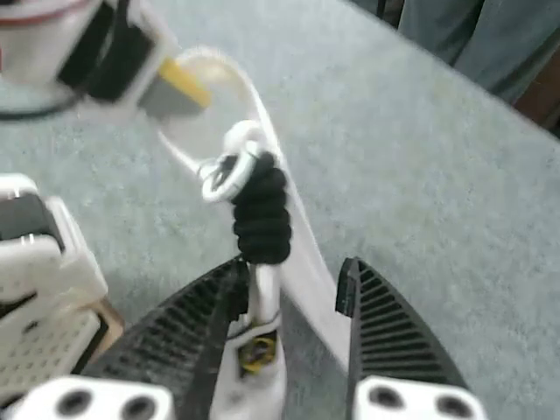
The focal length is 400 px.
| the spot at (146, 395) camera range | 2.9 inches |
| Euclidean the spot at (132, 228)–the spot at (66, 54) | 9.2 inches |
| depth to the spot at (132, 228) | 14.3 inches |
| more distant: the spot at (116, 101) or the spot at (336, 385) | the spot at (336, 385) |
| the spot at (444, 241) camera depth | 15.1 inches |
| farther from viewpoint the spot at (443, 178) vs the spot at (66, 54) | the spot at (443, 178) |
